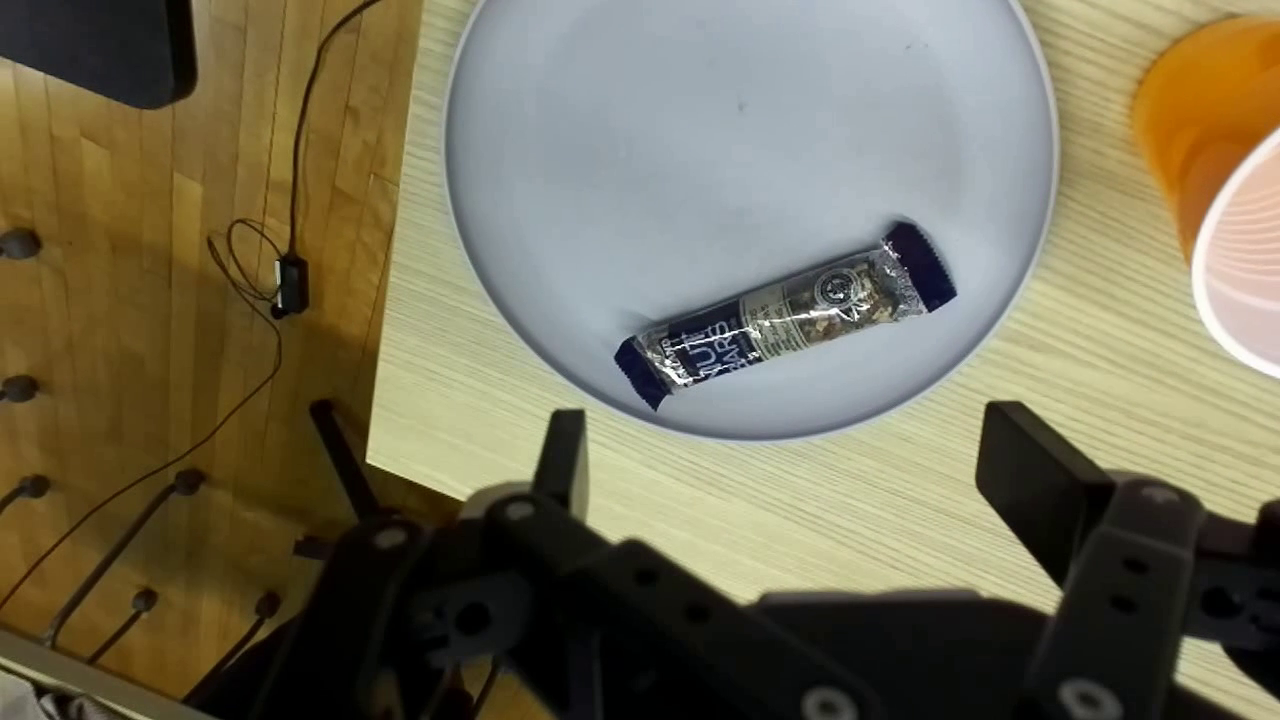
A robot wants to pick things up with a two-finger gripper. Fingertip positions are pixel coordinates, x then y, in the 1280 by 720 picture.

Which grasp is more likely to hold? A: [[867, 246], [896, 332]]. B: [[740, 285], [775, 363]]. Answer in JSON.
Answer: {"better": "B", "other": "slips"}

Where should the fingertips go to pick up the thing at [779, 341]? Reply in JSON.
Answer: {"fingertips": [[699, 272], [792, 381]]}

